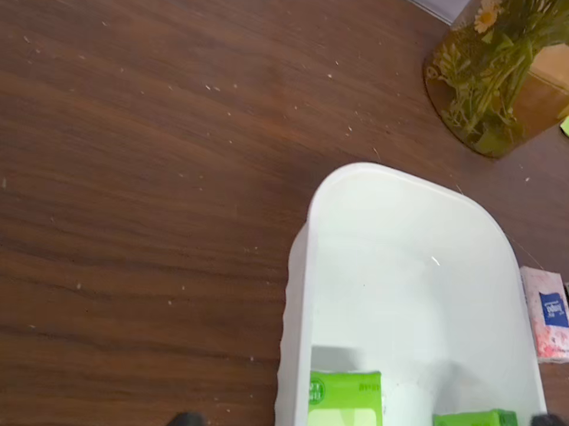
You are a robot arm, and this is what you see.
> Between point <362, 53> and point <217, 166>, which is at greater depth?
Farther: point <362, 53>
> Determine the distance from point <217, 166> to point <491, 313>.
I'd say 21.9 centimetres.
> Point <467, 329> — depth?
Somewhere near 28.6 centimetres.
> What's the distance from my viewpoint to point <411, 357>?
Around 27.6 centimetres.
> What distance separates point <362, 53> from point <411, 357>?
That's roughly 27.5 centimetres.
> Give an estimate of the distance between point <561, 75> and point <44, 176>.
Close to 38.4 centimetres.
